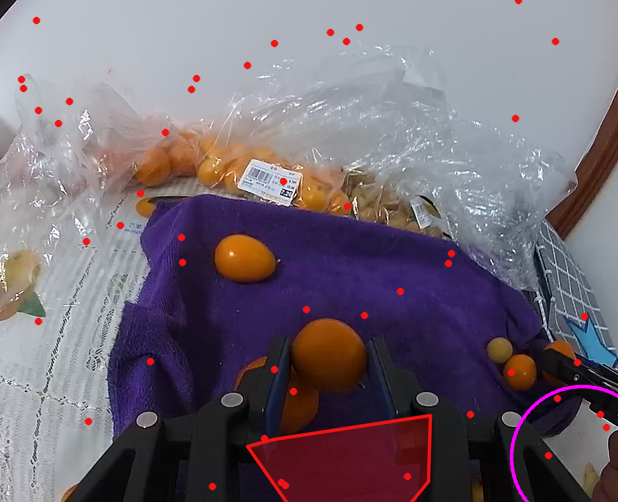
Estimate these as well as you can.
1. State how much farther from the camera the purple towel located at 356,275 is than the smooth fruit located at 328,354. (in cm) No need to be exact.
14 cm
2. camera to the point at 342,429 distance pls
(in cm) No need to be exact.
13 cm
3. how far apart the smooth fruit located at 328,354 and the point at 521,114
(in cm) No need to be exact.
52 cm
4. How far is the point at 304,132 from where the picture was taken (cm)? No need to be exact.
31 cm
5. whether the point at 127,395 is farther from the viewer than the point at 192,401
No
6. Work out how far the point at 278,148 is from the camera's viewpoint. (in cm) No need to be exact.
30 cm
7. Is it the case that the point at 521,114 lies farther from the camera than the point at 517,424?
Yes
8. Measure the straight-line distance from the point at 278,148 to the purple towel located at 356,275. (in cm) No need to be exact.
16 cm
